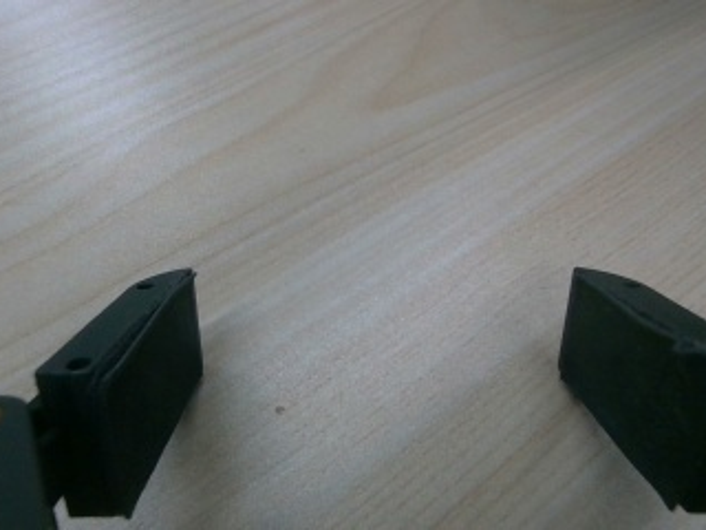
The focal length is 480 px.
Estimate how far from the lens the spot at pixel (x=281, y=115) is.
14.4 centimetres
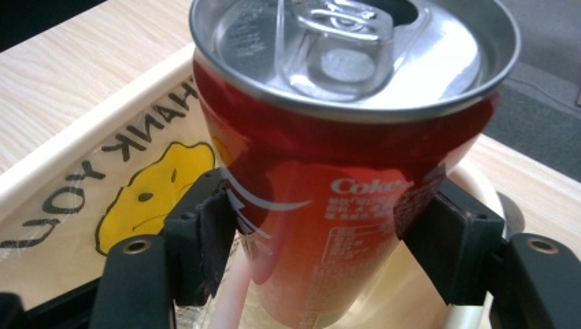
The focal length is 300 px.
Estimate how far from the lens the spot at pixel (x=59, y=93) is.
32.8 centimetres
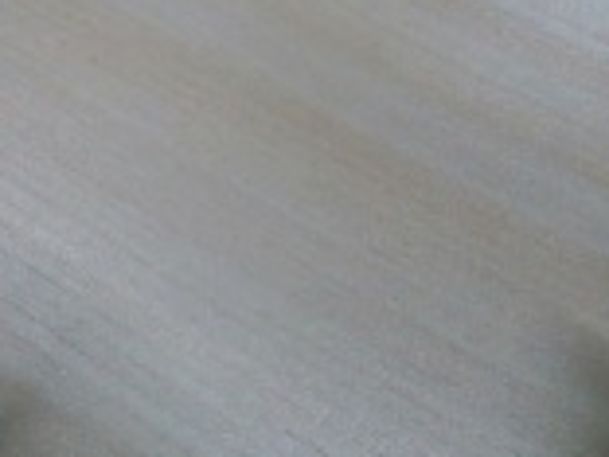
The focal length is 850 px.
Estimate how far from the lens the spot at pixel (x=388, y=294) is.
11.2 centimetres
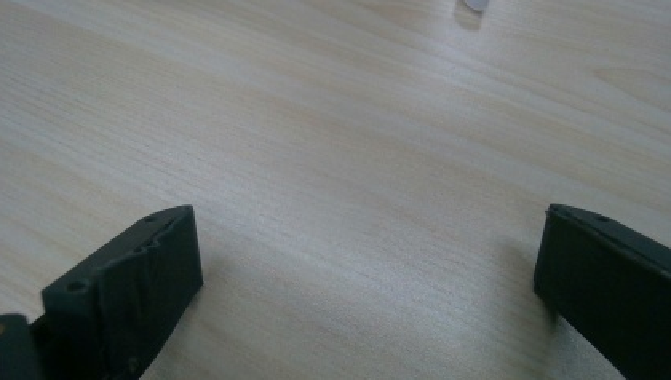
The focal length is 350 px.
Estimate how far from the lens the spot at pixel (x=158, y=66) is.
13.4 centimetres
